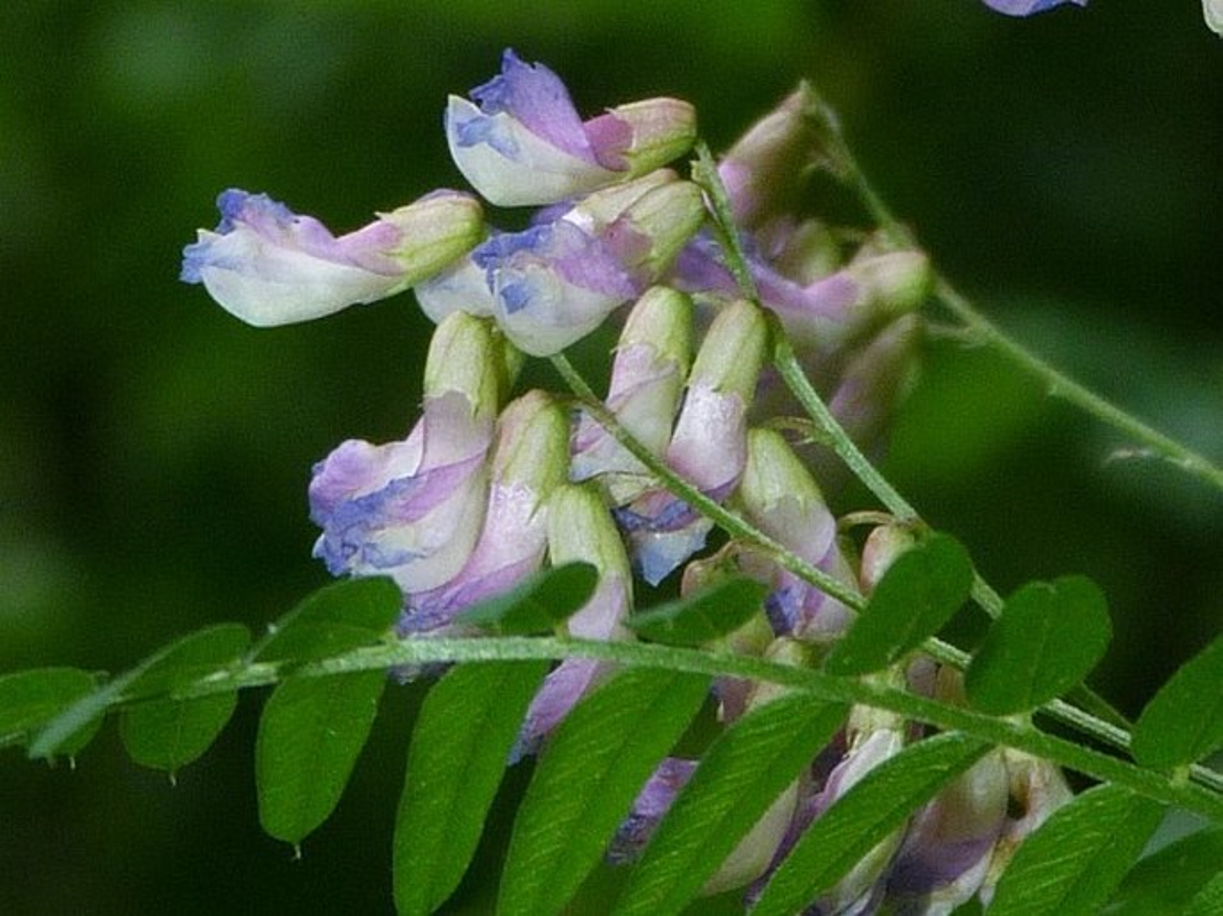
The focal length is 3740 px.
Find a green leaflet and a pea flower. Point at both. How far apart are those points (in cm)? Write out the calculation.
Green leaflet: at (143, 684), depth: about 15.3 cm
Pea flower: at (320, 261), depth: about 18.4 cm
Offset in the image plane: about 2.0 cm
Depth offset = 18.4 - 15.3 = 3.1 cm
Total distance = sqrt(offset in the image plane^2 + depth offset^2) = sqrt(2.0^2 + 3.1^2) = 3.7 cm
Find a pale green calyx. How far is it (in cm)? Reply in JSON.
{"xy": [466, 363], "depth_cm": 18.1}
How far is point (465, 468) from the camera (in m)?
0.181
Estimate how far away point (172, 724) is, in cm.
16.1
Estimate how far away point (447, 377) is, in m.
0.180
